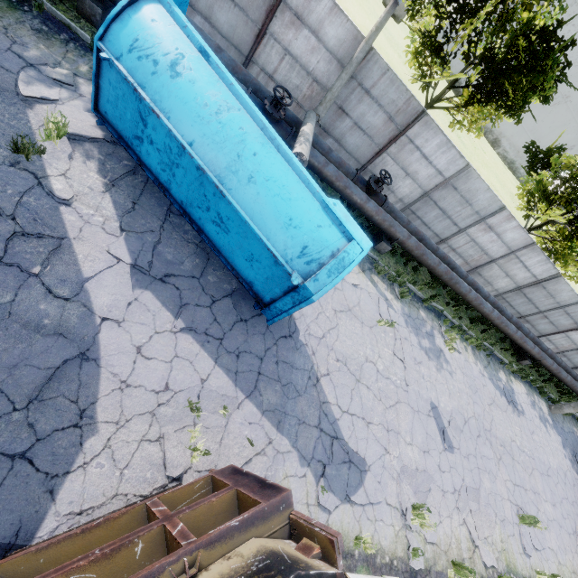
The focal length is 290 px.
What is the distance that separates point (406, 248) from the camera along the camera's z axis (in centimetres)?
1145

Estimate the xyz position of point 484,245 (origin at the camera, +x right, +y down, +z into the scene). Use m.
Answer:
(9.70, -2.17, 14.34)

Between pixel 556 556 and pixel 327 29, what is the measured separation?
19.9 meters

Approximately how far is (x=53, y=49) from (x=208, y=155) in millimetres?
5189

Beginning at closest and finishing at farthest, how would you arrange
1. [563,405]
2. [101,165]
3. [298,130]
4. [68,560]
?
[68,560] < [101,165] < [298,130] < [563,405]

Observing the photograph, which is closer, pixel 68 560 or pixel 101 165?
pixel 68 560

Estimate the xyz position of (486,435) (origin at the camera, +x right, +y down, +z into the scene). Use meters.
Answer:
(7.55, 5.61, 11.05)

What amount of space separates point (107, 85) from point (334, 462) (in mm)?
8726

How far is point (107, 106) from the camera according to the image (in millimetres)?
5434

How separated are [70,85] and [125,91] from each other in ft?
8.05

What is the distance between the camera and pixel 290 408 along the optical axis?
20.8 ft

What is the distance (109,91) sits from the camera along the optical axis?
5.20 m

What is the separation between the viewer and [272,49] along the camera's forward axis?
9.61 metres

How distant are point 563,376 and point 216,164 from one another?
22.5 meters

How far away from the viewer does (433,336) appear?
461 inches

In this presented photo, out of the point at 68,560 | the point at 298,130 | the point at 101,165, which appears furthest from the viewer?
the point at 298,130

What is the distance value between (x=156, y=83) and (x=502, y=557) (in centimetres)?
1480

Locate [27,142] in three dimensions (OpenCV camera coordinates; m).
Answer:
(-4.49, -2.52, 4.96)

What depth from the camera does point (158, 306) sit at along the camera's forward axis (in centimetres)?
551

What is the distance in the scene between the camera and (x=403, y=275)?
11.8 metres

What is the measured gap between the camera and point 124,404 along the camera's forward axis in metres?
4.56

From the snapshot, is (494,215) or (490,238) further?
(490,238)

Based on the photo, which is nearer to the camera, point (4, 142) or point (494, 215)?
point (4, 142)
